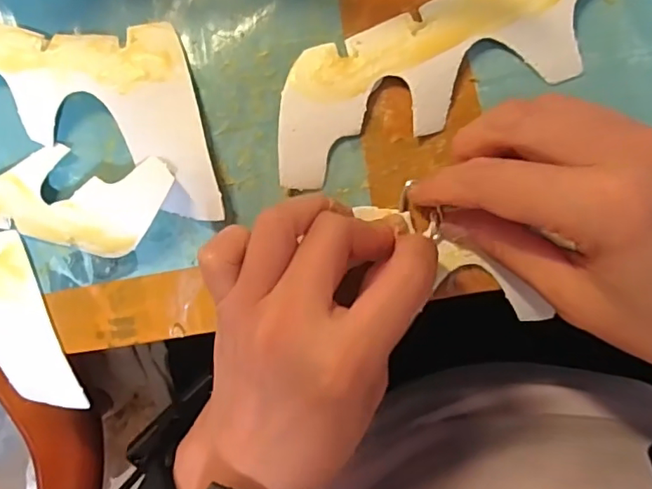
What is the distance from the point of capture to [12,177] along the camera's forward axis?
0.806ft

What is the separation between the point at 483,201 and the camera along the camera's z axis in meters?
0.212

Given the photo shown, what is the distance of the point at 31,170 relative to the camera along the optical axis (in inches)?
9.75

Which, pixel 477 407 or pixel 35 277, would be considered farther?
pixel 477 407

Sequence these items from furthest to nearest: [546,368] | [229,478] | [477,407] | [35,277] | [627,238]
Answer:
[546,368] > [477,407] > [35,277] > [229,478] > [627,238]

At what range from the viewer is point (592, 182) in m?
0.182

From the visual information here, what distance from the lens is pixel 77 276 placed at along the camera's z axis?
10.40 inches

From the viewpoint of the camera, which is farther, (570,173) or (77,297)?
(77,297)

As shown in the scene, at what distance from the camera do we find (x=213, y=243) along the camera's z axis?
0.707 ft

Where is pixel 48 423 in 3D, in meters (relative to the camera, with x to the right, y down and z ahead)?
(-0.189, 0.121, 0.366)

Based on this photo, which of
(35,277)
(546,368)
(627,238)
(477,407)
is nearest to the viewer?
(627,238)

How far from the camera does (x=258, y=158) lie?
0.256 m

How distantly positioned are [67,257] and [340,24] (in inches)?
6.85

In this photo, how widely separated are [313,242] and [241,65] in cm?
9.3

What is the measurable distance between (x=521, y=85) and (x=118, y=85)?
180 millimetres

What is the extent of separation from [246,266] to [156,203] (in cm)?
5.8

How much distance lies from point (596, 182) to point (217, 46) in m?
0.163

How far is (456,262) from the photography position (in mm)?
258

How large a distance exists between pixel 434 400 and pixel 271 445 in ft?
0.560

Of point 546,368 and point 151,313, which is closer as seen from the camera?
point 151,313

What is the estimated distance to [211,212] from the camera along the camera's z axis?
0.815 feet

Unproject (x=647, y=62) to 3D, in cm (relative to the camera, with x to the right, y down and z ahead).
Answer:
(13.3, -7.8, 24.6)

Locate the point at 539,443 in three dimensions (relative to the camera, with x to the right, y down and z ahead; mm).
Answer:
(103, 97, 310)
